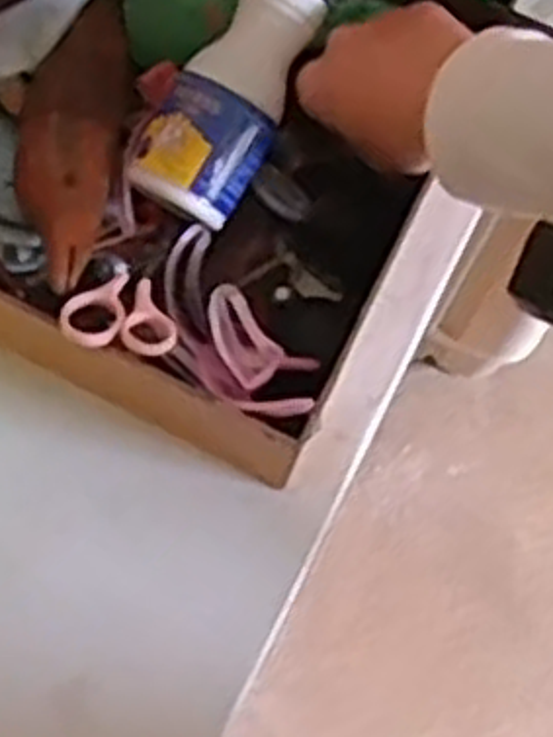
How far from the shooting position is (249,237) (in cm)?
62.2

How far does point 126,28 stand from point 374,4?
0.130 meters

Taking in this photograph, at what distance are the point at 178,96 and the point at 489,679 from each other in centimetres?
91.2

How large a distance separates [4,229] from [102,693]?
0.710 ft

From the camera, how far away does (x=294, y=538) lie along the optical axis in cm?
61.5

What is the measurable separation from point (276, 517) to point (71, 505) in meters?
0.098

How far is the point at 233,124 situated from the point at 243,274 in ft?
0.249

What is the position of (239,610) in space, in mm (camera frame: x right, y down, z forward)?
(-18, 112, 609)

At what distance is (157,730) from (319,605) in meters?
0.761

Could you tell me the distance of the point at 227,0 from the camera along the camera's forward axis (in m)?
0.621

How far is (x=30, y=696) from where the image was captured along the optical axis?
59.3 centimetres

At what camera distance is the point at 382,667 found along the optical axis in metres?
1.333

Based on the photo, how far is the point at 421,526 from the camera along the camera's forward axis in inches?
54.79

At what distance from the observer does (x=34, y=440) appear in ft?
2.026

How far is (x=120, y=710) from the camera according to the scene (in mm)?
593

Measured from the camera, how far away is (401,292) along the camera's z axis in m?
0.666

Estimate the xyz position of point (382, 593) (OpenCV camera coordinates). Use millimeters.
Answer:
(108, 229, 1344)

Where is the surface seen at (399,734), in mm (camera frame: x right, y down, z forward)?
(122, 363, 1323)
